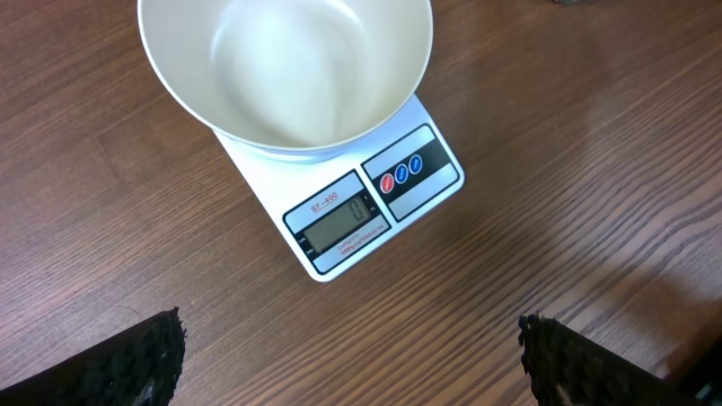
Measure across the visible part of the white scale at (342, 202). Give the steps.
Physical size ≈ 14.9 cm
Edges: (268, 211), (424, 108)
Apparent size = sqrt((424 - 268)^2 + (211 - 108)^2) = 187 px
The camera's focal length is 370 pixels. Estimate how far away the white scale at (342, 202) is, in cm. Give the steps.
Depth = focal length * physical size / apparent size = 370 * 14.9 / 187 = 29.5 cm
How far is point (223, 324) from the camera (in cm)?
27.9
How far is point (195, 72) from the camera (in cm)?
24.5
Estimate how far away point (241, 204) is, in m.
0.291
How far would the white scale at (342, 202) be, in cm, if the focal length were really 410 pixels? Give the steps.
Depth = focal length * physical size / apparent size = 410 * 14.9 / 187 = 32.7 cm
